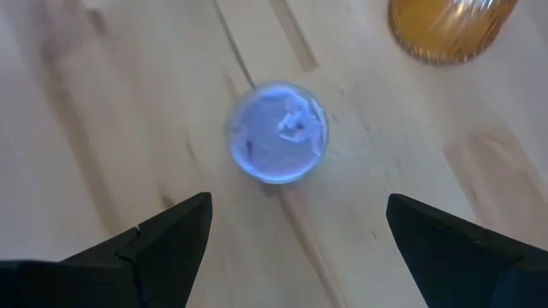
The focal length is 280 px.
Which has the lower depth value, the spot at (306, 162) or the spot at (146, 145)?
The spot at (306, 162).
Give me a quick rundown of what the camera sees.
A light wood surface with visible grain and plank seams, seen from above. A small round bluish-purple item sits near the middle, and a shiny amber object is partly cut off at the top right. Two dark gripper fingers come in from the bottom edge.
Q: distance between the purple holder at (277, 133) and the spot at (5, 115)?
8.3 inches.
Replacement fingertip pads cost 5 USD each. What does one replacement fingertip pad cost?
Each pad costs 5 USD.
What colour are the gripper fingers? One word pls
Black
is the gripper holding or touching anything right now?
No, it's empty.
